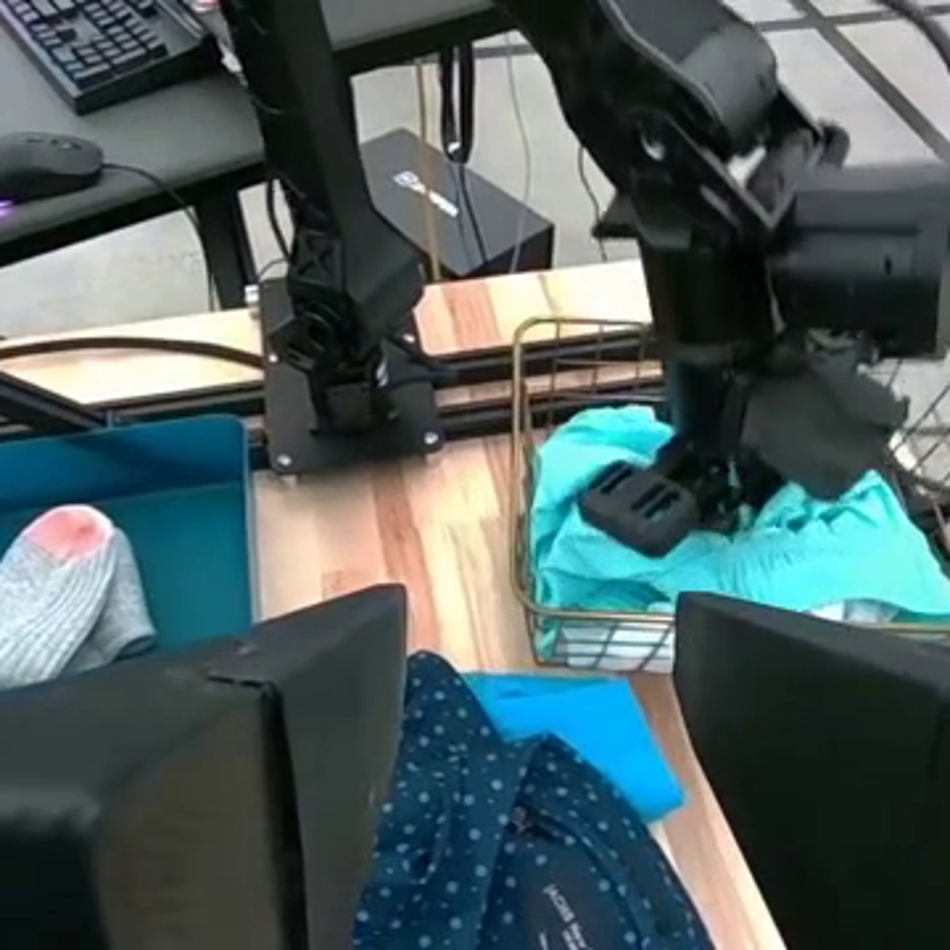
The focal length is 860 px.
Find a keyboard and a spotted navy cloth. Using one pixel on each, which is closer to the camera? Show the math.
Keyboard: pixel (109, 48), depth ≈ 85.2 cm
Spotted navy cloth: pixel (521, 858), depth ≈ 39.8 cm
Compare the depths: 39.8 < 85.2
Closer: spotted navy cloth
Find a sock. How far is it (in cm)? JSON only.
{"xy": [17, 621], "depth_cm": 49.7}
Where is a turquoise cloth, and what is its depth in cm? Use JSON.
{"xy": [819, 555], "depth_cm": 44.9}
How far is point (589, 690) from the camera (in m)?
0.474
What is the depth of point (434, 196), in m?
1.938
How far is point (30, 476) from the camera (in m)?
0.593
